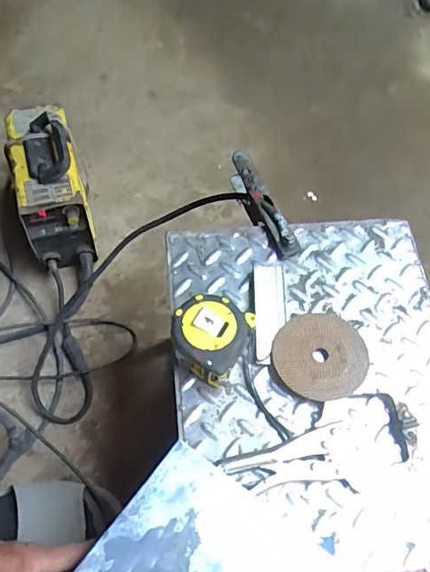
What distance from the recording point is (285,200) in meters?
1.044

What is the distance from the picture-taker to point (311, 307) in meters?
0.565

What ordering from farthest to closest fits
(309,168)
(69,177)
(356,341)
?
(309,168), (69,177), (356,341)

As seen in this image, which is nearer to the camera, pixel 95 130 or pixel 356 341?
pixel 356 341

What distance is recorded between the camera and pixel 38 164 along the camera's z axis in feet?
2.604

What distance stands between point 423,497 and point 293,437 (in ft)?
0.437

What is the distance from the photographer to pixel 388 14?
132.8 cm

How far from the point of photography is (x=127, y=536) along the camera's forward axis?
0.373m

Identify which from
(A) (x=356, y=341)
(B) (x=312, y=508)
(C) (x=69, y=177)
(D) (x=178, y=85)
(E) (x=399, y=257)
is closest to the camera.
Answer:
(B) (x=312, y=508)

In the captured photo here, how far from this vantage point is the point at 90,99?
115.3 cm

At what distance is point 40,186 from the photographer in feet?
2.617

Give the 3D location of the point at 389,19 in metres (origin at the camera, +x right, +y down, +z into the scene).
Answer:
(0.433, -0.655, 1.318)

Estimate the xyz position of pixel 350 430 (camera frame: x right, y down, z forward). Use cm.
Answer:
(13.5, 14.5, 48.7)

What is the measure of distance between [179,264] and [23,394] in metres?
0.408

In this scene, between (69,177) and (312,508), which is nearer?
(312,508)

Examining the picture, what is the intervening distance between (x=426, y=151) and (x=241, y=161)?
0.642 metres

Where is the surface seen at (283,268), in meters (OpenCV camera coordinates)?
(0.080, -0.019, 0.590)

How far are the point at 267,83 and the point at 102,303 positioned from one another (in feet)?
2.256

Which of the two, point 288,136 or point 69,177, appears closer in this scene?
point 69,177

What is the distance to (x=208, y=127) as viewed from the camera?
112.5cm

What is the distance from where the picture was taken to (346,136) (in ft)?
3.797

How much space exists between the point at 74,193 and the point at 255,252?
13.88 inches

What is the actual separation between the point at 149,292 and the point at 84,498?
36.4 centimetres
